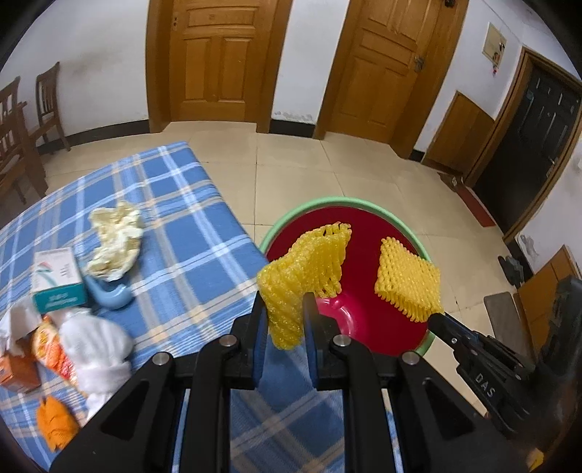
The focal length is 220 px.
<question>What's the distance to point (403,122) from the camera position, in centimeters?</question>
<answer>~173.2 centimeters</answer>
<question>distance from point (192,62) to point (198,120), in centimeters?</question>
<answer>~54.8 centimeters</answer>
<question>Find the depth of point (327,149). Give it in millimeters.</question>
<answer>~1600 millimeters</answer>
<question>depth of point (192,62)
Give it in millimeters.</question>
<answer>~1205 millimeters</answer>
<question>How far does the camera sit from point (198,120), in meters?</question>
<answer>~1.623 meters</answer>
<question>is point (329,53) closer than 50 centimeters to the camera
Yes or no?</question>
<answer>no</answer>
